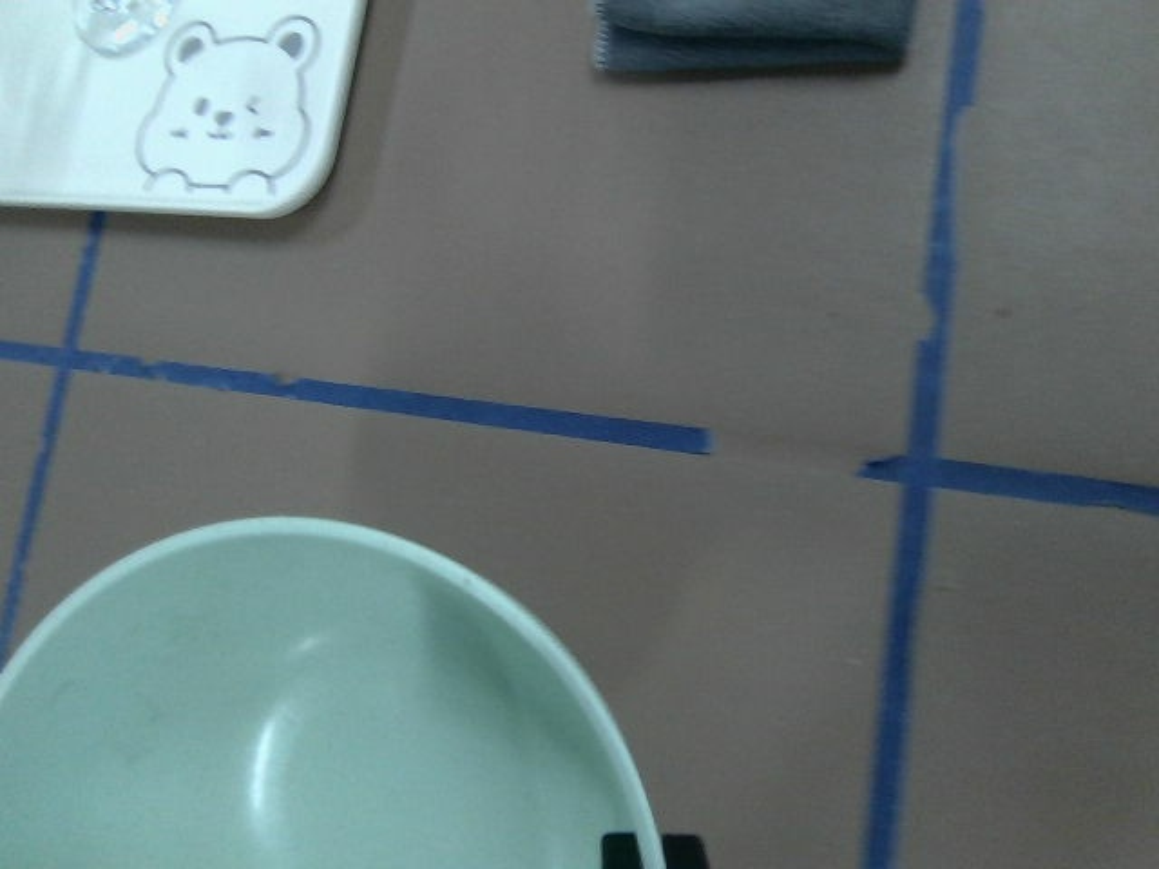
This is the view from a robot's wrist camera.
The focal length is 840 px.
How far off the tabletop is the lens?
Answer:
30.5 centimeters
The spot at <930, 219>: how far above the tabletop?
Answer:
0.0 centimeters
